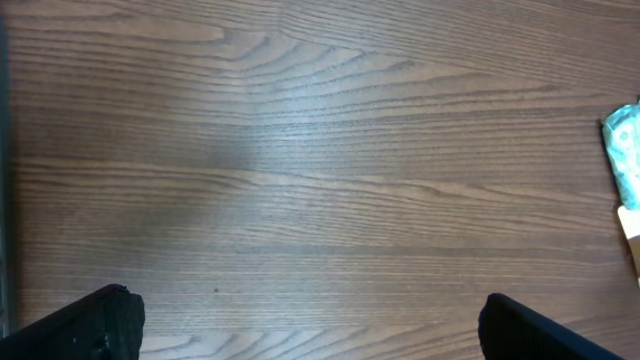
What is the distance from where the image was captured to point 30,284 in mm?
296

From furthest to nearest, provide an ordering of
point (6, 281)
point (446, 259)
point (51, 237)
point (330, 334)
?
point (446, 259) → point (330, 334) → point (51, 237) → point (6, 281)

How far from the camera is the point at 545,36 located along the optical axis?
0.40m

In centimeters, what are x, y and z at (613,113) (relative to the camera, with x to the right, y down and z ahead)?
(34.8, -7.9, 43.7)

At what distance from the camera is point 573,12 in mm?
406

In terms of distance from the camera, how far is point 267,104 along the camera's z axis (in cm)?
32.8

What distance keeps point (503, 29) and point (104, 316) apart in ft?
1.42

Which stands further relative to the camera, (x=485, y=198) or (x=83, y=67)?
(x=485, y=198)

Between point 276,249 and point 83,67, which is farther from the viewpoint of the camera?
point 276,249

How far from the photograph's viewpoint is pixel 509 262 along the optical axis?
434mm

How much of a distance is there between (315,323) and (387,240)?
4.47 inches

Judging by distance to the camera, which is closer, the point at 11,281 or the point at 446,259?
the point at 11,281

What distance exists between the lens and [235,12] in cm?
30.9

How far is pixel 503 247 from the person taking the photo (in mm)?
428

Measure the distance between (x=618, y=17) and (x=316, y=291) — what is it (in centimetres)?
46.2

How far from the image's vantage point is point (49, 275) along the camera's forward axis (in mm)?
299

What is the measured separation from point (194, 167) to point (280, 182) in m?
0.08

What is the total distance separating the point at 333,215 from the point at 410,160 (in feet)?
0.32

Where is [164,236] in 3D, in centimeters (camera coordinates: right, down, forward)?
(-14.0, 5.1, 32.1)

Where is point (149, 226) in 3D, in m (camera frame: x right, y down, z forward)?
(-0.151, 0.041, 0.315)

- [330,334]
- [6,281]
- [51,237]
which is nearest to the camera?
[6,281]

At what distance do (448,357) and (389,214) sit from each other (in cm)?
19.8

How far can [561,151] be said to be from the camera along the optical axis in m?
0.43
